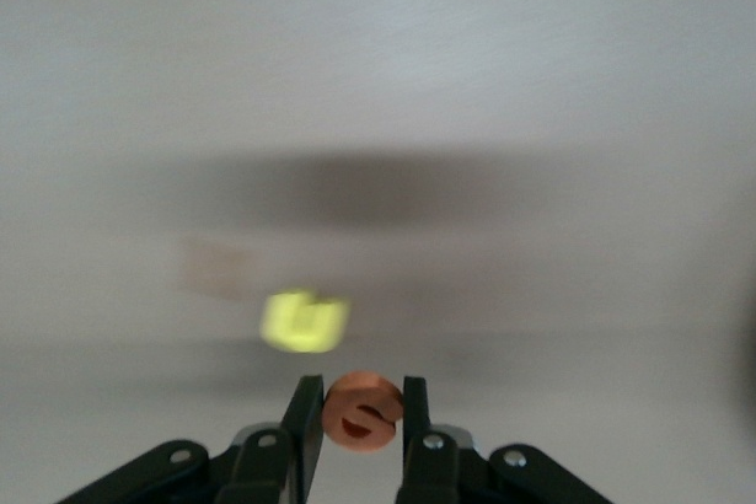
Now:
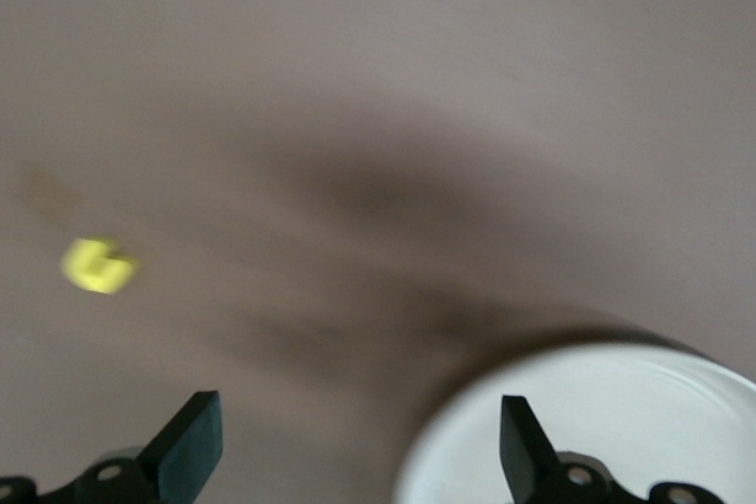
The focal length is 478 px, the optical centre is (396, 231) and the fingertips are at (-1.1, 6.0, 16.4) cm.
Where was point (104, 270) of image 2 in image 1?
[314, 321]
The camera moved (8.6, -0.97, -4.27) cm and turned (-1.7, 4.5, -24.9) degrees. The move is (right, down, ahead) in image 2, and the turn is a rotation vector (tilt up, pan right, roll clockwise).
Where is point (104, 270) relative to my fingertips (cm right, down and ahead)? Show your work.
Match in image 1: (314, 321)
Lens distortion: small
Without the rotation = (314, 321) rotated by (1.7, -4.5, 24.9) degrees = (248, 257)
Parallax in x = 248 − 104 = 144 px
Pixels from centre = 248 − 396 = -148 px
Depth = (focal length × move right − pixels from centre × move ahead) / parallax = (478 × 8.6 − (-148) × (-4.27)) / 144 = (4110.8 − 631.96) / 144 = 3478.84 / 144 = 24.2 cm
Right of the camera ≈ -15.0 cm
Down from the camera ≈ 2.0 cm
Offset = (right, down, depth) − fingertips = (-15.0, 2.0, 24.2) − (-1.1, 6.0, 16.4) = (-13.9, -4.0, 7.8) cm
Between the fingers? no
